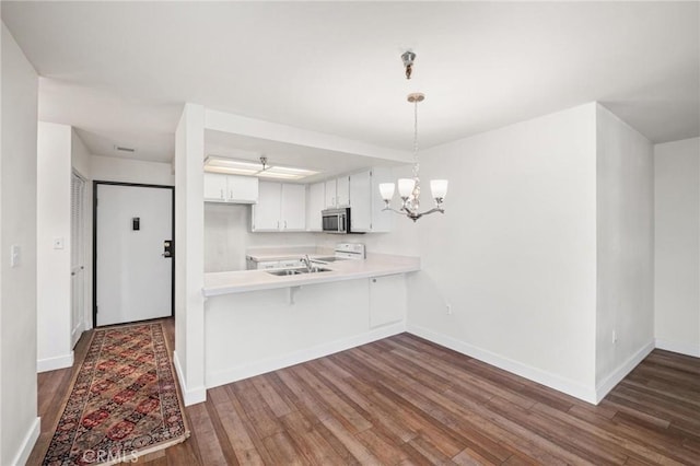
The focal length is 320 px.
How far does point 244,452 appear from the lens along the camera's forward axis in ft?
6.66

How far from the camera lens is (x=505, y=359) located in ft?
10.6

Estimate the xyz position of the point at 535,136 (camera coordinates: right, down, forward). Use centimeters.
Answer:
(172, -90, 295)

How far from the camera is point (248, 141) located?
10.1 feet

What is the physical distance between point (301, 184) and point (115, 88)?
360cm

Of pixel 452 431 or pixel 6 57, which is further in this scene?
pixel 452 431

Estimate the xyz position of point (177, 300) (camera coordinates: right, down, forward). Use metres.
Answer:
(-1.70, 0.66, 3.13)

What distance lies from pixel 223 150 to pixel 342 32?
2304 mm

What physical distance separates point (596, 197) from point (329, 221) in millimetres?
3400

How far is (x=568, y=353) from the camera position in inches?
109

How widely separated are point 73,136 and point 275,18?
3157 millimetres

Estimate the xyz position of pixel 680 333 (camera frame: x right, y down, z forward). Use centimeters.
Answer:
(382, 115, 366)

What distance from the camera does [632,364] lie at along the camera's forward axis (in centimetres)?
327

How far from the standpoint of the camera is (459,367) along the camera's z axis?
10.8ft

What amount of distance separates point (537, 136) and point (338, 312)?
2733mm

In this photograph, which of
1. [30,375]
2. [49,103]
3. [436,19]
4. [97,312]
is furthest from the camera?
[97,312]

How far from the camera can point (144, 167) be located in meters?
4.71

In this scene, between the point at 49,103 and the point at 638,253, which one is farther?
the point at 638,253

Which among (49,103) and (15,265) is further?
(49,103)

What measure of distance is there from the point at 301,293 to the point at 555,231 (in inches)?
99.2

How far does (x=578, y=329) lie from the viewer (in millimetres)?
2711

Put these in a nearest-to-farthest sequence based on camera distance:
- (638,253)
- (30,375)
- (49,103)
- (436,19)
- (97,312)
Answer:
(436,19), (30,375), (49,103), (638,253), (97,312)

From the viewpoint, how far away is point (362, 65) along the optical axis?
77.9 inches
